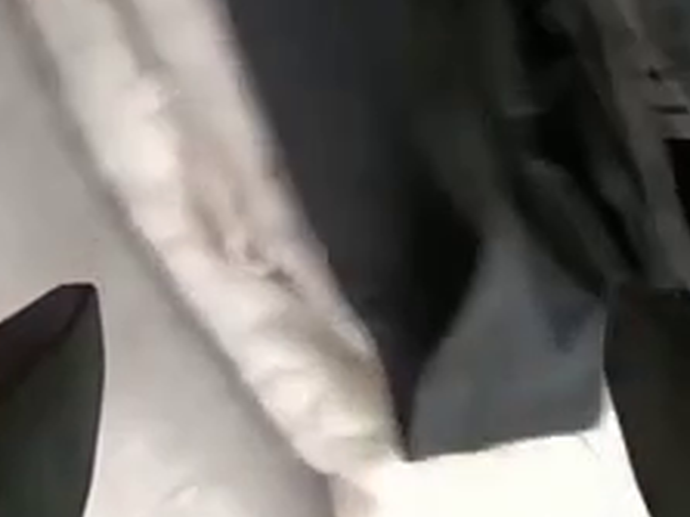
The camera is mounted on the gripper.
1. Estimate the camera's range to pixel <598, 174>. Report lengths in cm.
20.5 centimetres
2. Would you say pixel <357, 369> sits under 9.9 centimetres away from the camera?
nope
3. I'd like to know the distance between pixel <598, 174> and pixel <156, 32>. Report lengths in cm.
9.2 centimetres
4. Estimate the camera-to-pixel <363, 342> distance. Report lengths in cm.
20.9 centimetres
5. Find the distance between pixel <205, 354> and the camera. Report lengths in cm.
22.3 centimetres
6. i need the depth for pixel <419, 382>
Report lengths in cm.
20.1 centimetres
